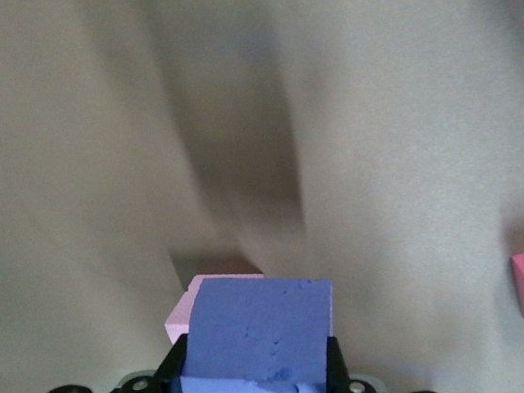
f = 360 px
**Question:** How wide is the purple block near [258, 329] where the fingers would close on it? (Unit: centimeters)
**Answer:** About 5.5 centimeters

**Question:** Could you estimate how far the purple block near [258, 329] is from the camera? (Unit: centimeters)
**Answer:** About 14.0 centimeters

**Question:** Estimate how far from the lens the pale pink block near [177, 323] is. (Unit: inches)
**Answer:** About 9.9 inches

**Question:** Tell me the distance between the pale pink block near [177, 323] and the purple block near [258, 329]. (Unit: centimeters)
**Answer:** About 13.1 centimeters

